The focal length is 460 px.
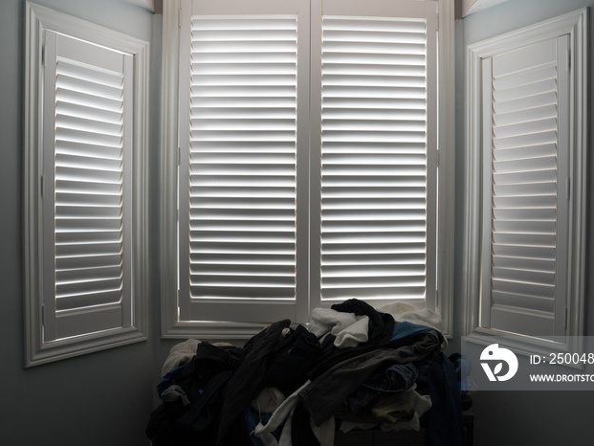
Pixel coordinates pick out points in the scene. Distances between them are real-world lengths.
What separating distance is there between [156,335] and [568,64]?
213cm

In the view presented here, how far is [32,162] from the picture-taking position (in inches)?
69.5

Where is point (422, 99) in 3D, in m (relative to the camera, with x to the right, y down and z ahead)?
(0.60, -0.59, 2.18)

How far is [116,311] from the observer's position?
6.86ft

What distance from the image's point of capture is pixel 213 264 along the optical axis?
2.20 meters

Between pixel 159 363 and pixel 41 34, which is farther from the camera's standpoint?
pixel 159 363

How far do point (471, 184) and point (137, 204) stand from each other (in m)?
1.56

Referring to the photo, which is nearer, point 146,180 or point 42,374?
point 42,374

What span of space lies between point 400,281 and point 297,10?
4.52 ft

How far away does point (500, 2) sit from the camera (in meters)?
2.03

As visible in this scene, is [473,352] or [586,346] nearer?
[586,346]

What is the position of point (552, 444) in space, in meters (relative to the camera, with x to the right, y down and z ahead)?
(1.02, 0.88, 1.81)

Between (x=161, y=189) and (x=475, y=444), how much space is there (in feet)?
6.14

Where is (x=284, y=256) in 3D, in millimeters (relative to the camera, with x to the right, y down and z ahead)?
(-58, 161, 2196)

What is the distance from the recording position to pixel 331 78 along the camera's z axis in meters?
2.19

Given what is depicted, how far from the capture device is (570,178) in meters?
1.76

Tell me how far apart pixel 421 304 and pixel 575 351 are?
0.67 m

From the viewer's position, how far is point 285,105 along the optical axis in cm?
219

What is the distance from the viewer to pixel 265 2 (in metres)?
2.19

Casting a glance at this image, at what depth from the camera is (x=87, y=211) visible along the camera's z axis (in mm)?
1975

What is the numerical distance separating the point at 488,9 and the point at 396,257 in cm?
121
